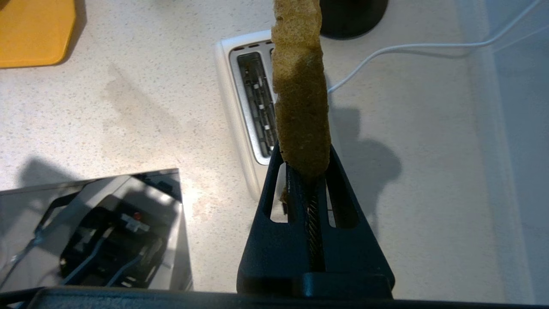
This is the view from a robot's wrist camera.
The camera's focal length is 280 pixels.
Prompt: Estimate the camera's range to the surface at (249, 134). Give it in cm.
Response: It's roughly 33.8 cm from the lens.

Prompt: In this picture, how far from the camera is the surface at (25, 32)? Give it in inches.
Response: That's 17.5 in.

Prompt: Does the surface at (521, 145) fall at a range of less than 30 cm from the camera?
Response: No

